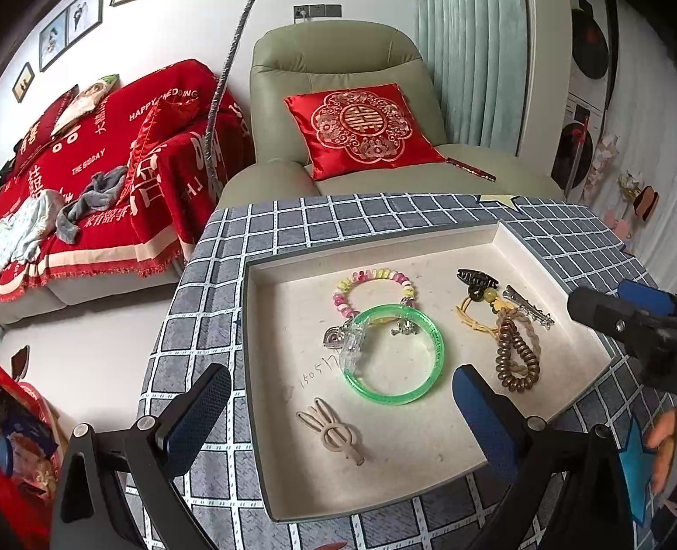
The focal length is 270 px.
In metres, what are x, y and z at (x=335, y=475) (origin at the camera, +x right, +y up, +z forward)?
(-0.002, -0.124, 0.135)

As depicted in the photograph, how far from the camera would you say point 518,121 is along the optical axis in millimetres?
743

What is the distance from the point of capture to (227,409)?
17.3 cm

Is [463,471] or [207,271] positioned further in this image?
[207,271]

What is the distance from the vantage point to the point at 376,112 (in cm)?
74.2

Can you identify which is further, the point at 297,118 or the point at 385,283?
the point at 297,118

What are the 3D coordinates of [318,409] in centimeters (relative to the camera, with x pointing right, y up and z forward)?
(-1.4, -9.1, 16.7)

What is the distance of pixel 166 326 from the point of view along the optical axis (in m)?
0.224

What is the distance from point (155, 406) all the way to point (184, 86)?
1389 millimetres

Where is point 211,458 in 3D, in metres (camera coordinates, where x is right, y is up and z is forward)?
(-0.091, -0.128, 0.143)

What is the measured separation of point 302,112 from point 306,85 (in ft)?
0.613

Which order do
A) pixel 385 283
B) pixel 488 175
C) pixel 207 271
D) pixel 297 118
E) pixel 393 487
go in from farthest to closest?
1. pixel 297 118
2. pixel 488 175
3. pixel 207 271
4. pixel 385 283
5. pixel 393 487

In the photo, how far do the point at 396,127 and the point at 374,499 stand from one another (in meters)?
0.876

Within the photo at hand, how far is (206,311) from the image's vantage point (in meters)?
0.243

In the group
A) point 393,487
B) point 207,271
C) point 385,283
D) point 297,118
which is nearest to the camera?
point 393,487

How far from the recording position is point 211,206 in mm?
694

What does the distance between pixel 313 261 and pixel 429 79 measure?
1144mm

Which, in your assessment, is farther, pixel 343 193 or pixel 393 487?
pixel 343 193

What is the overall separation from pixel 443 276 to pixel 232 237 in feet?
0.863

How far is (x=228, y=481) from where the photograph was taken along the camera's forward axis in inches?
5.18

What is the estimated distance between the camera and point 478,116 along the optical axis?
86.0 cm

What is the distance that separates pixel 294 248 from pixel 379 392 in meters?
0.189

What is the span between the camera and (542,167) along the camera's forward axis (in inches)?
34.53
